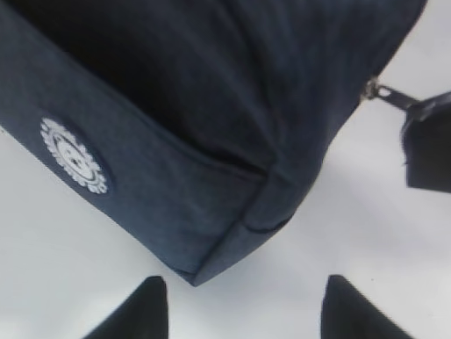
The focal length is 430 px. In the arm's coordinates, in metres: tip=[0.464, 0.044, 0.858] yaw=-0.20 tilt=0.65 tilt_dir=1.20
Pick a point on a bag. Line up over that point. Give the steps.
Bag: at (156, 113)
Where the gripper would land: (217, 308)
Error right in the picture ~ -0.028 m
Error up in the picture ~ 0.051 m
Picture right, in the arm's axes = (cos(yaw), sin(yaw)) = (cos(-0.20), sin(-0.20)) = (0.980, -0.199)
Picture up, in the arm's axes = (-sin(yaw), cos(yaw)) = (0.199, 0.980)
Move = error right * picture right + error up * picture up = -0.028 * (0.980, -0.199) + 0.051 * (0.199, 0.980) = (-0.017, 0.056) m
New position = tip + move = (0.464, 0.044) + (-0.017, 0.056) = (0.447, 0.100) m
Distance to move = sqrt((-0.017)**2 + 0.056**2) = 0.059 m
Lined up to begin with (within 0.02 m)? 0.059 >= 0.02, so no
